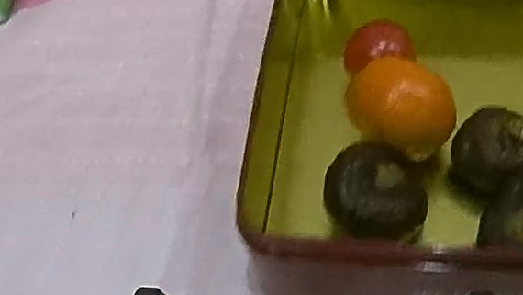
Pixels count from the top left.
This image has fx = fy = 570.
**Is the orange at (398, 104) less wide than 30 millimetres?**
Nope

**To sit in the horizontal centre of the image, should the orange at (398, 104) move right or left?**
left

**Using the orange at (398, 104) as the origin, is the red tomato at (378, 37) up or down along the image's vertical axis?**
up

